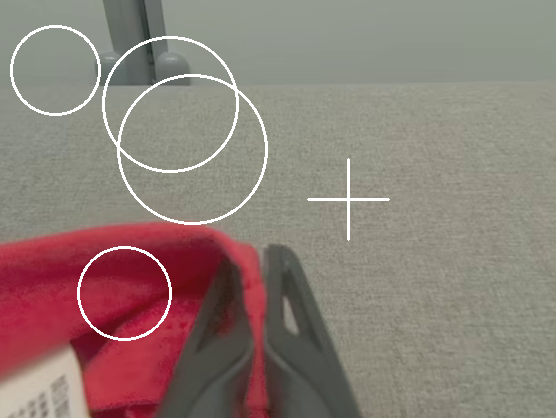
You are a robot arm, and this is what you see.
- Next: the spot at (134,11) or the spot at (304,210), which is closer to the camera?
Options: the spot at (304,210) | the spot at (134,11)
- the spot at (304,210)
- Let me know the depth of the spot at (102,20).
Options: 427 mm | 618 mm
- 618 mm
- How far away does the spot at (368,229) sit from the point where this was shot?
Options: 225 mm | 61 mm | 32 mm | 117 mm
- 225 mm
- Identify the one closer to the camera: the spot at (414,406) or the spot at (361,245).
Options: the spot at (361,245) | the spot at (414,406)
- the spot at (414,406)
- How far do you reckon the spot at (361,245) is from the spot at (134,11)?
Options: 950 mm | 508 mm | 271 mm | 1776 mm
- 508 mm
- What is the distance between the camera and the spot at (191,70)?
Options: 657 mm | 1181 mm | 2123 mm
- 657 mm
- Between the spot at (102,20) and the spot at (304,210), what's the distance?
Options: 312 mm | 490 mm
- 490 mm
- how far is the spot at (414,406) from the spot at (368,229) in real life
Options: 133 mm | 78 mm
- 78 mm
